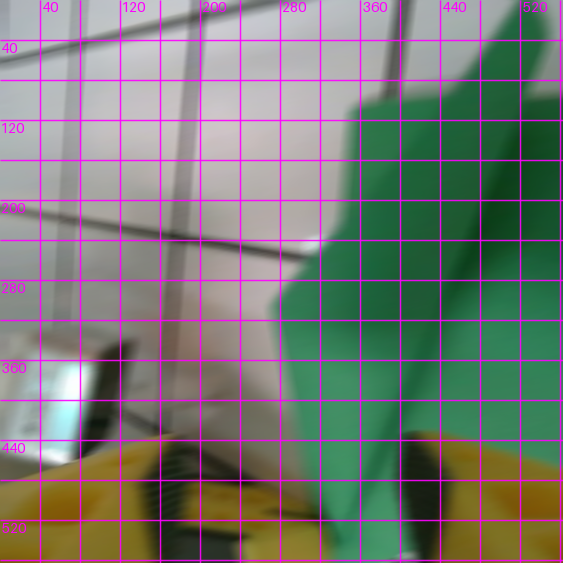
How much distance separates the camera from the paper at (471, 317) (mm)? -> 145 millimeters
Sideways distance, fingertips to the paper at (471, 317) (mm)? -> right by 57 millimeters
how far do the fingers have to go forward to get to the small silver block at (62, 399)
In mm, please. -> 47 millimeters
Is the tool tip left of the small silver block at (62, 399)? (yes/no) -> no
